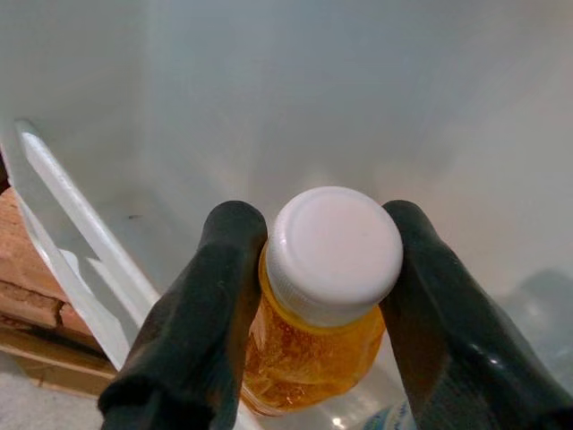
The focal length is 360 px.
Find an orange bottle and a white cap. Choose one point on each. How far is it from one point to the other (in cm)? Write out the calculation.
Orange bottle: pixel (331, 259), depth ~ 7.0 cm
White cap: pixel (335, 242), depth ~ 7.1 cm
Gap across the image ~ 0.3 cm
Depth gap = 7.1 - 7.0 = 0.1 cm
Total distance = sqrt(gap across the image**2 + depth gap**2) = sqrt(0.3**2 + 0.1**2) = 0.3 cm
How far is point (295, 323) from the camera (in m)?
0.08
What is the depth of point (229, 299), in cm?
6.3
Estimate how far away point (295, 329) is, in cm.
8.4
